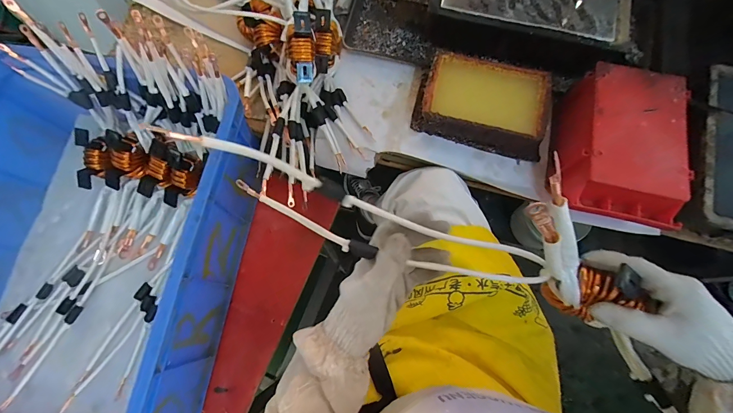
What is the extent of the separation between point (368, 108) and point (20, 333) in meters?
0.712

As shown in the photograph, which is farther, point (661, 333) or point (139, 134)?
point (139, 134)

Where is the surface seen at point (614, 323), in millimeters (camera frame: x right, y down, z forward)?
(251, 118, 343)

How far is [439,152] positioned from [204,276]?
43.4cm

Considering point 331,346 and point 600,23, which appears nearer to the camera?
point 331,346

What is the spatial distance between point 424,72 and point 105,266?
0.681 meters

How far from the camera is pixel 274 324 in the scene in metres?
0.599

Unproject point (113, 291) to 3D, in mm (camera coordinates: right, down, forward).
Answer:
(-445, 150, 597)

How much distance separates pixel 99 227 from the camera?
0.618 m

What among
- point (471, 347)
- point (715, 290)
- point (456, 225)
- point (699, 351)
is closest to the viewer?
point (699, 351)

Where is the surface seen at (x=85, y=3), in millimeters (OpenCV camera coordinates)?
(-913, -658, 1101)

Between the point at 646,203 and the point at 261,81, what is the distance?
64.3 cm

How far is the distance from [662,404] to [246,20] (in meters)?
0.807

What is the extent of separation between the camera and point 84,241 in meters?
0.624

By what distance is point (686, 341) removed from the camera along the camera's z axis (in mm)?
313

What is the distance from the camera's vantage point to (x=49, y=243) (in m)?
0.627

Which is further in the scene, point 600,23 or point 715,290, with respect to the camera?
point 715,290

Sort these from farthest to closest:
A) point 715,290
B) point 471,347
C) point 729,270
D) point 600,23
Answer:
point 715,290 > point 729,270 > point 600,23 > point 471,347

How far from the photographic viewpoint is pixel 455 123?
0.559 metres

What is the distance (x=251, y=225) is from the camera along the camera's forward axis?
63.4 cm

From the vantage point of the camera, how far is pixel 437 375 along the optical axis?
1.395 feet

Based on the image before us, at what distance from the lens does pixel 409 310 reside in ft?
1.575

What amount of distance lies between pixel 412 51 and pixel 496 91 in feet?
0.608
